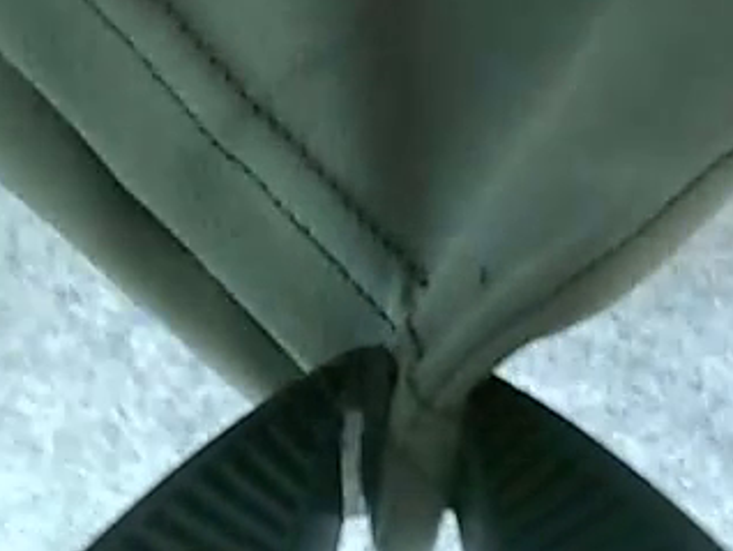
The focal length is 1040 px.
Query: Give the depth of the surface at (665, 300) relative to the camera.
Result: 16.2 cm
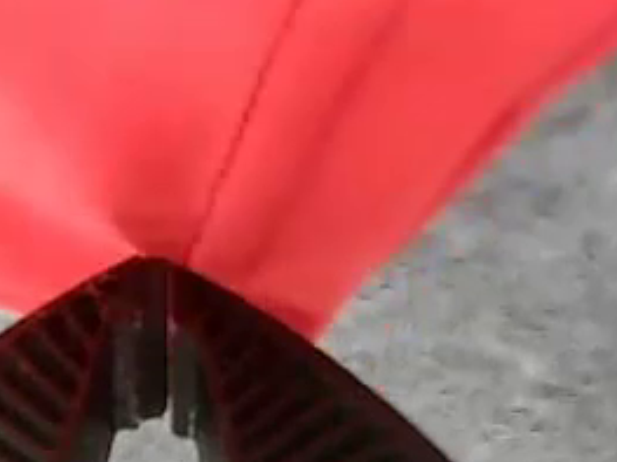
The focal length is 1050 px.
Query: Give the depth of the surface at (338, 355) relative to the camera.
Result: 18.5 cm
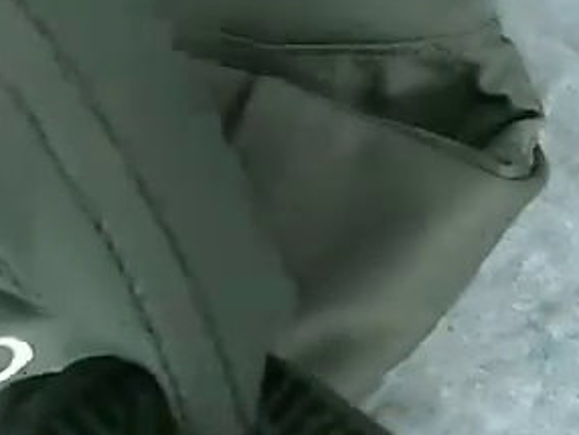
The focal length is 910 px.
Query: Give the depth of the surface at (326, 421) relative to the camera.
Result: 11.5 cm
